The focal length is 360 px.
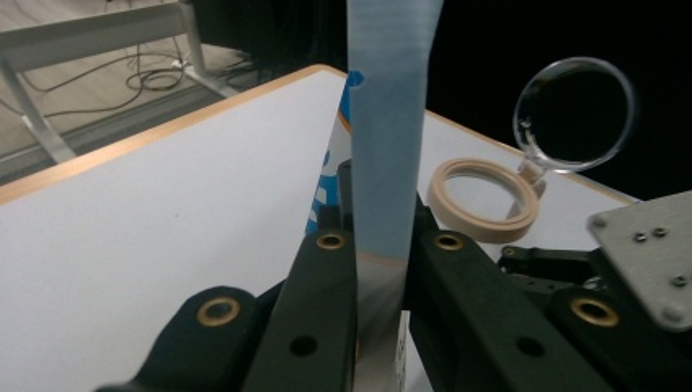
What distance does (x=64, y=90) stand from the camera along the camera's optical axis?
1765mm

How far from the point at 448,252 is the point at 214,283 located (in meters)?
0.266

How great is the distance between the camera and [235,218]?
1.152 feet

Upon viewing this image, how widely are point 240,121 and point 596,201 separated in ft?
1.489

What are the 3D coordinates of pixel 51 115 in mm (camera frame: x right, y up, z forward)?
(-1349, 372, 1608)

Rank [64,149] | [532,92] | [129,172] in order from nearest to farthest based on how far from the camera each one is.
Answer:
[532,92] → [129,172] → [64,149]

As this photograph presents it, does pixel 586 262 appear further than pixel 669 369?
Yes

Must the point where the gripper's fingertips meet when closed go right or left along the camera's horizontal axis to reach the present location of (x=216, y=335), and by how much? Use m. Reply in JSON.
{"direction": "left", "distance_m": 0.030}

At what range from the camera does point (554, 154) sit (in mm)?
266

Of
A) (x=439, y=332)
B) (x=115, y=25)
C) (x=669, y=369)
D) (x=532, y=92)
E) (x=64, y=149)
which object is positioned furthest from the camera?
(x=115, y=25)

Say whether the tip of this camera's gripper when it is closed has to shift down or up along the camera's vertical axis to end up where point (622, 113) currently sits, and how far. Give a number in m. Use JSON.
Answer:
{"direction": "up", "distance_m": 0.055}

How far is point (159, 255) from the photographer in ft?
1.026

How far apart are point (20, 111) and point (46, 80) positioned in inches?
12.54

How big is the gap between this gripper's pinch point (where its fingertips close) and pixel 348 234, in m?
0.032

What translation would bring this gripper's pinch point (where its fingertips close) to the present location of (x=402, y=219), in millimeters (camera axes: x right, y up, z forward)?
(1, -3, -43)

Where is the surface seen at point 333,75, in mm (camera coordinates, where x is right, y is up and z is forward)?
(-21, 204, 598)

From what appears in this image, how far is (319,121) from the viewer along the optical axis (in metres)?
0.490

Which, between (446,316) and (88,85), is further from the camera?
(88,85)

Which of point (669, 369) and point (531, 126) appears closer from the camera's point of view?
point (669, 369)

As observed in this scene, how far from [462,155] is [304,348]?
43.8 cm

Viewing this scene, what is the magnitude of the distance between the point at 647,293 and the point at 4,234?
1.514ft

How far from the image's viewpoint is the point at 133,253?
1.022ft

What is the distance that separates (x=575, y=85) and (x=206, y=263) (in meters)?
0.321

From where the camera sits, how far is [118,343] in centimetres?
25.5

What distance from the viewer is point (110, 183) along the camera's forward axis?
1.227ft

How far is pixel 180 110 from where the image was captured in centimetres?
172.1

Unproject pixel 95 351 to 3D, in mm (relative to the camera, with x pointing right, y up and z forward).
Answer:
(-178, -110, 249)
